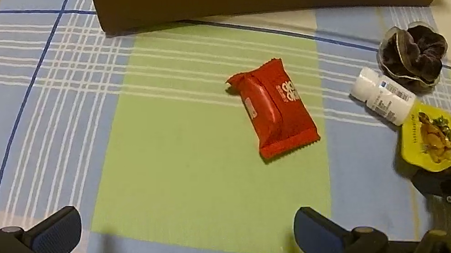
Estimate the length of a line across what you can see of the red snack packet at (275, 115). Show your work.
Actual size ≈ 6.0 cm
Endpoints: (254, 69), (292, 150)
Size in the image = √((292 - 254)² + (150 - 69)²) = 89 px
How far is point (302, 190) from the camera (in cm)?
20.5
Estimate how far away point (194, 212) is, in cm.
19.9
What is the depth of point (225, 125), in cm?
22.5
